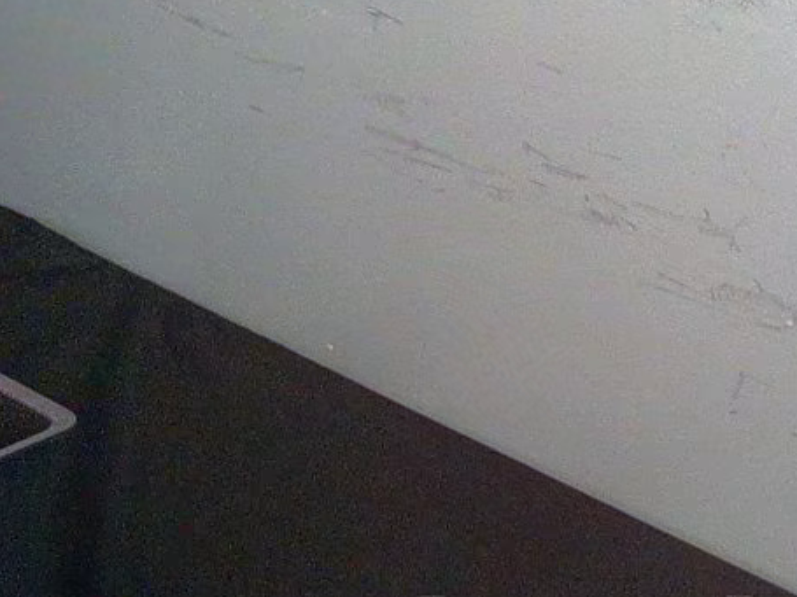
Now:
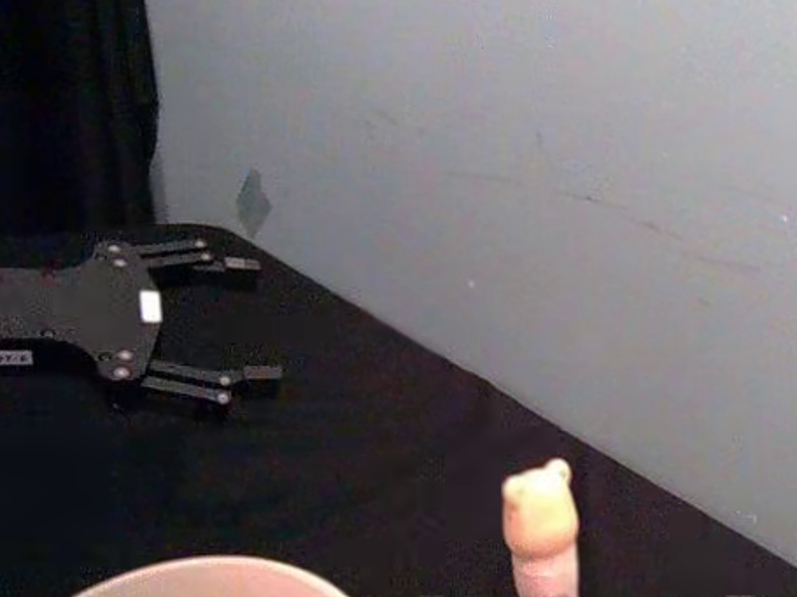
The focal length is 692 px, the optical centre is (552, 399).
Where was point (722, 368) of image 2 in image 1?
[283, 183]
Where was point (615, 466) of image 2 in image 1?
[183, 302]
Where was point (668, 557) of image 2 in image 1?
[224, 377]
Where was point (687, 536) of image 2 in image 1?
[252, 360]
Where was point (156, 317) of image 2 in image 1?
out of view
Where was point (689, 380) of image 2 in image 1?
[252, 200]
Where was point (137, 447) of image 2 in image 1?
out of view
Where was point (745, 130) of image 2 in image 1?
out of view
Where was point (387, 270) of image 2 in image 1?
out of view
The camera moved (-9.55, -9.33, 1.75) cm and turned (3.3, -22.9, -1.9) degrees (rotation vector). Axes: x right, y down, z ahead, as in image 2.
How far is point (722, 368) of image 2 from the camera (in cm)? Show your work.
Match in image 1: (283, 183)
Lens distortion: small
With the camera's turn undone = (283, 183) rotated by (-3.3, 22.9, 1.9) degrees = (580, 235)
Parallax in x = 580 - 722 = -142 px
Pixels from centre = 580 - 552 = 28 px
Depth = (focal length * move right - pixels from centre * move ahead) / parallax = (692 * (-9.55) - 28 * 1.75) / (-142) = (-6608.6 - 49) / (-142) = -6657.6 / (-142) = 46.9 cm
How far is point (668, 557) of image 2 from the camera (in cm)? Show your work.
Match in image 1: (224, 377)
Lens distortion: small
With the camera's turn undone = (224, 377) rotated by (-3.3, 22.9, 1.9) degrees = (523, 412)
Parallax in x = 523 - 668 = -145 px
Pixels from centre = 523 - 552 = -29 px
Depth = (focal length * move right - pixels from centre * move ahead) / parallax = (692 * (-9.55) - (-29) * 1.75) / (-145) = (-6608.6 - (-50.75)) / (-145) = -6557.85 / (-145) = 45.2 cm
